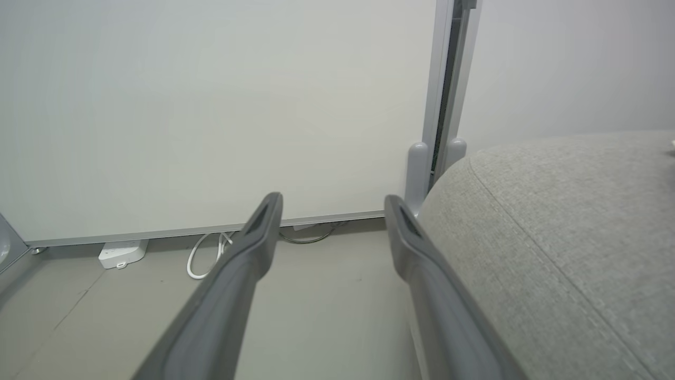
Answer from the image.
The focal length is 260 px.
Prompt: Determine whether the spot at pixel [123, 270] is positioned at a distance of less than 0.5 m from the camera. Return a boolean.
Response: False

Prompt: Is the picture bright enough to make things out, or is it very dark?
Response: Bright enough

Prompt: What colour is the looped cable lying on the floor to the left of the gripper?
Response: The looped cable is white.

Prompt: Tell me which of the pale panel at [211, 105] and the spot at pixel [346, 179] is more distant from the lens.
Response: The spot at pixel [346, 179]

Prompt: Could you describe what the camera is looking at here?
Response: The two fingers of a gripper reach forward over a smooth floor towards large, plain upright panels. A rounded, fabric-covered piece that looks like a seat fills the right side. A small plastic item and some cables lie on the floor along the bottom of the panels.

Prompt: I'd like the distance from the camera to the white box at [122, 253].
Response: 0.601 m

